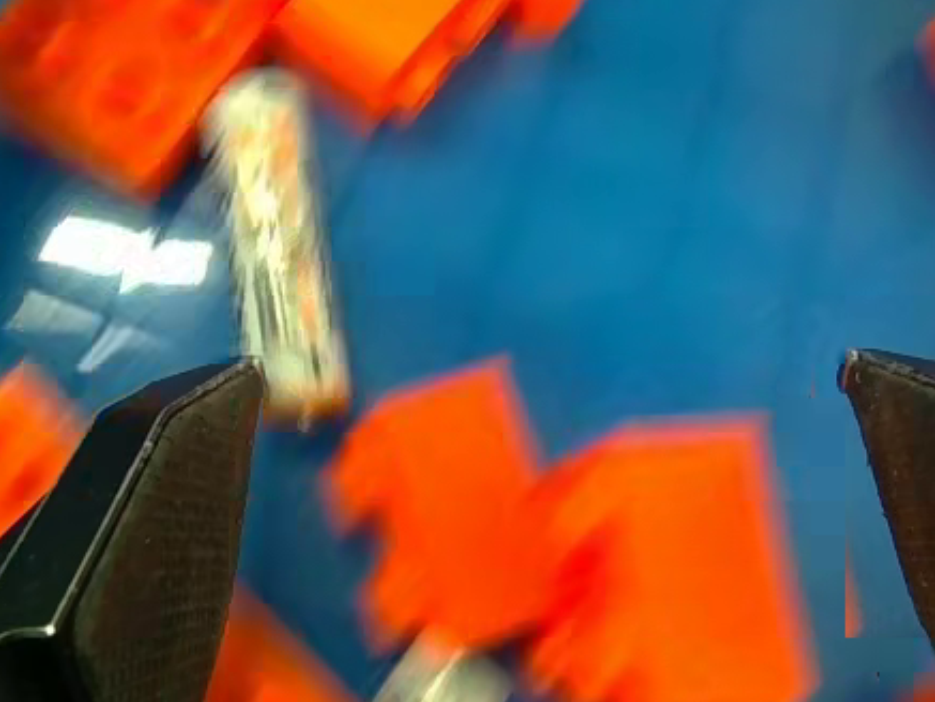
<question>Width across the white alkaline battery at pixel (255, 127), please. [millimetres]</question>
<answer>About 14 millimeters, judging by the image.</answer>
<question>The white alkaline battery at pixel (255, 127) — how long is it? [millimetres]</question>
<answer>I'd guess 56 millimeters.</answer>
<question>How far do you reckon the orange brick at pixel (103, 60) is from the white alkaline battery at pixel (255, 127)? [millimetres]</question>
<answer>That's roughly 24 millimeters.</answer>
